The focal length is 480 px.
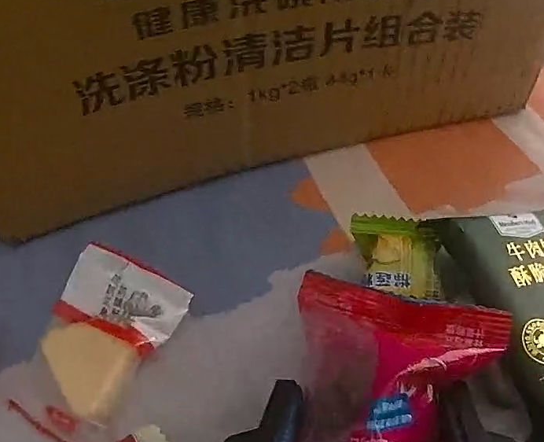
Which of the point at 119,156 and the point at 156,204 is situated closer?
the point at 119,156

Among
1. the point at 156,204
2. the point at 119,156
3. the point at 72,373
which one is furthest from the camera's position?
the point at 156,204

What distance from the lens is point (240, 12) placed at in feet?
0.413

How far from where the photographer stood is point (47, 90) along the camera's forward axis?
12.5 centimetres

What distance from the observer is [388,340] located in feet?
0.336

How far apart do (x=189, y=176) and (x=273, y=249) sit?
4.2cm

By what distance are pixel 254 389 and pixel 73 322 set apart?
59mm

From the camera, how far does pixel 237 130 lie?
0.531 feet

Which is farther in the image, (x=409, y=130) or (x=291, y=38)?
(x=409, y=130)

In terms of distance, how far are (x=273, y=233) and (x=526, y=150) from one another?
0.111 metres

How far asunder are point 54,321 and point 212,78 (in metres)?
0.089

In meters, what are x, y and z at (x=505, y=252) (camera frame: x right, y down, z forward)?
(0.065, 0.008, 0.124)

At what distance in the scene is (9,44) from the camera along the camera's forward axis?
0.110m

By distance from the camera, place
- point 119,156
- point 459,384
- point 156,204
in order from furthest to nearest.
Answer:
point 156,204 > point 119,156 > point 459,384

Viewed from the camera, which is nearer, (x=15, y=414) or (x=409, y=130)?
(x=15, y=414)

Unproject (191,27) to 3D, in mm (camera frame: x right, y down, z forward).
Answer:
(-24, -53, 126)

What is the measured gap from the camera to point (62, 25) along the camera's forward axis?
11.2 cm

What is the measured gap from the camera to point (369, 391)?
9.6 centimetres

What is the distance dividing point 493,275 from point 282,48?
9.0 cm

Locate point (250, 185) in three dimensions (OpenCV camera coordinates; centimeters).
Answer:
(-0.8, -1.3, 17.5)

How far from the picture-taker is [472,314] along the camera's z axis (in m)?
0.104

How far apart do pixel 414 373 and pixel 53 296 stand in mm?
120

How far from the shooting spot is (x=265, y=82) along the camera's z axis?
0.148 m
